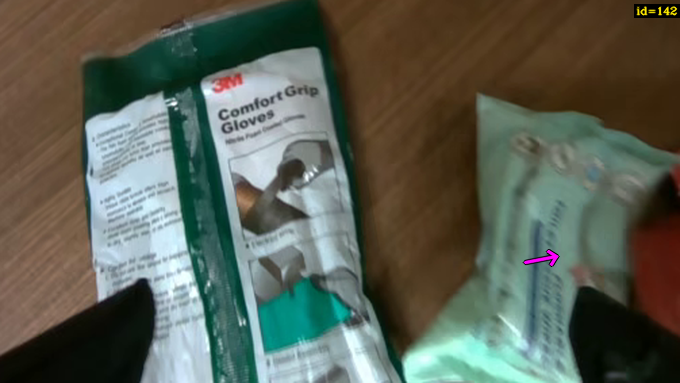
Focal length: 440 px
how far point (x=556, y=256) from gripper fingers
Straight-line range from the fingertips to point (x=556, y=256): 0.102 m.
